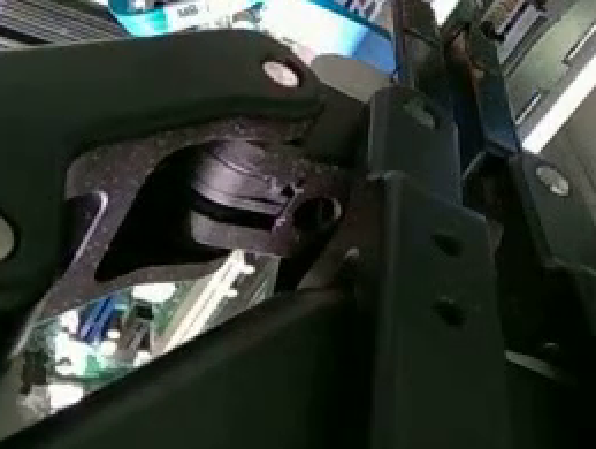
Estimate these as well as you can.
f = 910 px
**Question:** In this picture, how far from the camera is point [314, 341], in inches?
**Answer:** 3.4 in

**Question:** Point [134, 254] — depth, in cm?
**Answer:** 10.8 cm

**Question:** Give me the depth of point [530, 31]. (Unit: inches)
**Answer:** 7.5 in

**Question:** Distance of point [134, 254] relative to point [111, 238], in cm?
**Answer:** 0.6 cm

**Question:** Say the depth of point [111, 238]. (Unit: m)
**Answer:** 0.102 m

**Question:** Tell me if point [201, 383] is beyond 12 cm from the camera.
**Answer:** no

